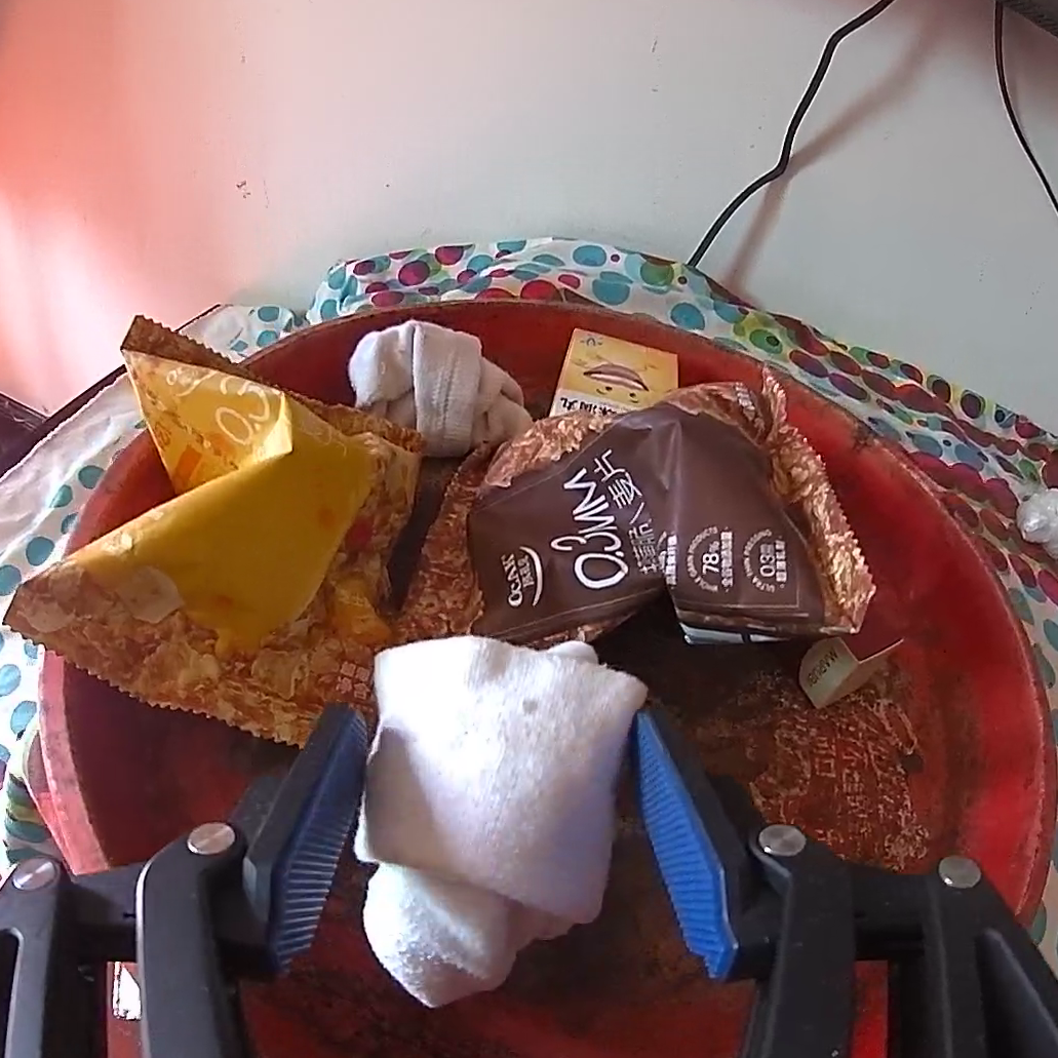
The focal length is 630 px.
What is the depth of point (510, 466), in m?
0.186
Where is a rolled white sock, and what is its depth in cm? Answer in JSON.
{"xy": [497, 805], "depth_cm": 10.4}
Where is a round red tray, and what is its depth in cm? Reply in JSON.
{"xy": [989, 681], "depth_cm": 18.0}
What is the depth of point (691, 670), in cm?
19.6
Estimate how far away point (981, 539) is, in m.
0.275
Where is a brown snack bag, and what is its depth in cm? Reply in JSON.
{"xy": [640, 537], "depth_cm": 15.0}
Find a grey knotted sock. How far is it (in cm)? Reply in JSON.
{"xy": [425, 383], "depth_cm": 22.0}
